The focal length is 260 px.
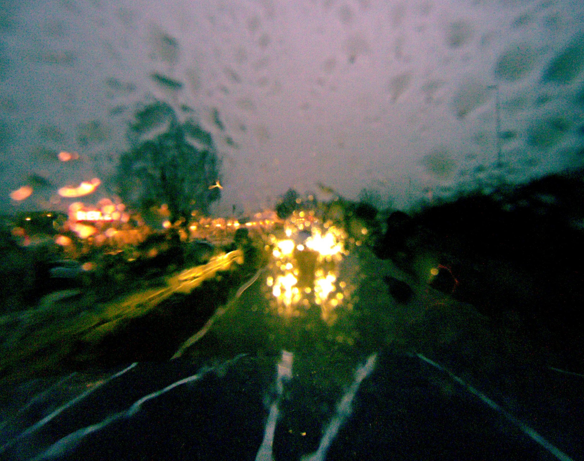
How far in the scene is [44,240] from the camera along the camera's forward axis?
33.7m

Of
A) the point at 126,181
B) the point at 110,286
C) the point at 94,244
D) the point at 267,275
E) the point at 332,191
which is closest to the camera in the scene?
the point at 267,275

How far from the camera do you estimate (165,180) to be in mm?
9249

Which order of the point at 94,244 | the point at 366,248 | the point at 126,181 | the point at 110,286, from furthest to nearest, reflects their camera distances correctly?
1. the point at 94,244
2. the point at 110,286
3. the point at 366,248
4. the point at 126,181

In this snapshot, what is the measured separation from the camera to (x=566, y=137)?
2639 millimetres

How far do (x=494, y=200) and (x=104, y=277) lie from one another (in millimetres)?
27794

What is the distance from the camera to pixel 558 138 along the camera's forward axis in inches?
107

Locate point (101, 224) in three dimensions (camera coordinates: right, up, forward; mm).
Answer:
(-30056, 1037, 40334)

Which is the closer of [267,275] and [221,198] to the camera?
[267,275]

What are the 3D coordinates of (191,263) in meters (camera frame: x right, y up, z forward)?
(-9.38, -3.07, 24.24)

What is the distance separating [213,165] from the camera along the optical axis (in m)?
10.6

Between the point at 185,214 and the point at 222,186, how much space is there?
2046 mm

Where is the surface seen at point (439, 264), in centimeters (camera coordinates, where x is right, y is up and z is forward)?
(493, -112, 864)

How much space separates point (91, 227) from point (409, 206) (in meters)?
49.8

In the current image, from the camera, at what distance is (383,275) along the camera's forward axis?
7.97 meters

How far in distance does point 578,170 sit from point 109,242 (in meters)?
49.2

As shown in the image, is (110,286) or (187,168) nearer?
(187,168)

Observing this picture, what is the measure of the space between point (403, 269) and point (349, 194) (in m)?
62.2

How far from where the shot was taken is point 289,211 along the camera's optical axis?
109ft

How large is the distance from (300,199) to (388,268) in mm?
26787

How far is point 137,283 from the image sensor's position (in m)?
16.6

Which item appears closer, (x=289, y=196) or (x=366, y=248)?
(x=366, y=248)

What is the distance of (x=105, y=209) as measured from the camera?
39823 millimetres
